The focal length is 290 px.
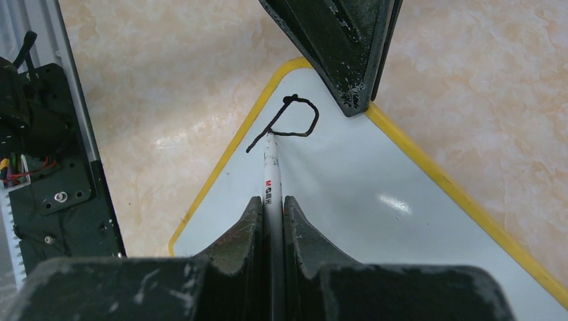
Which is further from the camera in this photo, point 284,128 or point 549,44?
point 549,44

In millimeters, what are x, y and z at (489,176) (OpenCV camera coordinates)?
(261, 17, 365)

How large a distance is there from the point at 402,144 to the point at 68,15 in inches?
19.76

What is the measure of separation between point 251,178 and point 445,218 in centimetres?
12.4

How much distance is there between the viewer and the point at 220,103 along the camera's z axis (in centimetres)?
38.8

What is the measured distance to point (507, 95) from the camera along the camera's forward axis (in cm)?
38.2

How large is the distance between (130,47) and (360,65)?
1.271 ft

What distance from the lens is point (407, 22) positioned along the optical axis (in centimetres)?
40.3

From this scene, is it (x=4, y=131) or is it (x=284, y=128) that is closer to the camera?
(x=284, y=128)

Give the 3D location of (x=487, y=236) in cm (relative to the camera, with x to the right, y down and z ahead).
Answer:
(10.0, 3.6, 14.0)

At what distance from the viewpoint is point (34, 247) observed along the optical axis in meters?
0.35

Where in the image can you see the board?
[388,221]

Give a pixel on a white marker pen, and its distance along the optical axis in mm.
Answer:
(271,181), 149 mm

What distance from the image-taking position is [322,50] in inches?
5.38

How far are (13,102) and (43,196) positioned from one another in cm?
13.9

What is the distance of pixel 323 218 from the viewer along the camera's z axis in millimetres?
186

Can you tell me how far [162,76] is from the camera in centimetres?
39.6

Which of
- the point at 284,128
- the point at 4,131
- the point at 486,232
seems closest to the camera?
the point at 486,232

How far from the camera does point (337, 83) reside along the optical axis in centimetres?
14.2
